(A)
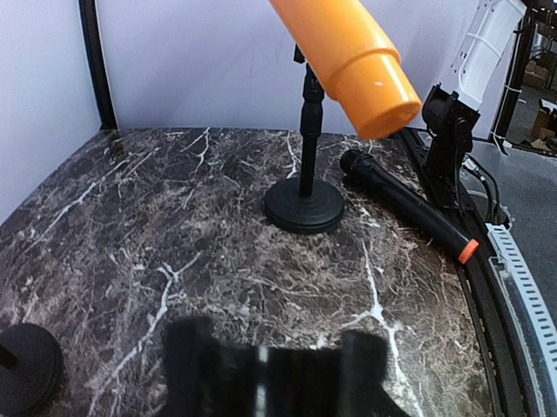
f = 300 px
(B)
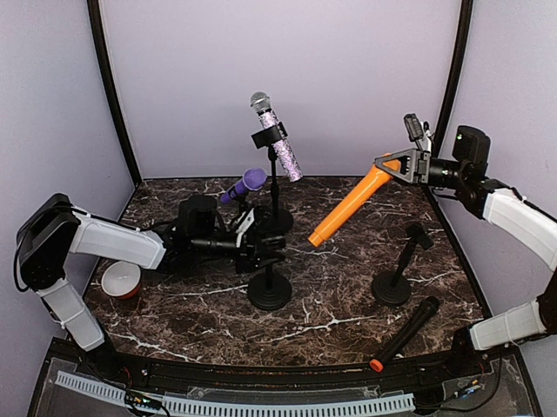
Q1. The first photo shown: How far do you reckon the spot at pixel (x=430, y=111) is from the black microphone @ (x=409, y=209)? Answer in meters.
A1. 0.170 m

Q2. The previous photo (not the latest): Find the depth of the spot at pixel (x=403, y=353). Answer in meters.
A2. 0.238 m

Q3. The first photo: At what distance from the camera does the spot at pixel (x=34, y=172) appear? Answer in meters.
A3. 0.479 m

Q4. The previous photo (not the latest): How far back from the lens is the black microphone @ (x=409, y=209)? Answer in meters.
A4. 0.367 m

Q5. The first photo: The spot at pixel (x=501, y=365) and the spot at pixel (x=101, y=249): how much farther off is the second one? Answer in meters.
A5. 0.131 m

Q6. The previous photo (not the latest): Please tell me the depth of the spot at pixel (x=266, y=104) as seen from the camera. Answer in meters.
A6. 0.653 m

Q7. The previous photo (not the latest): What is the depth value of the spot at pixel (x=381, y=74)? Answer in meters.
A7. 0.083 m

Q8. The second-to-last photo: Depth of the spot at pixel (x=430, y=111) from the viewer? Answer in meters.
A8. 0.404 m

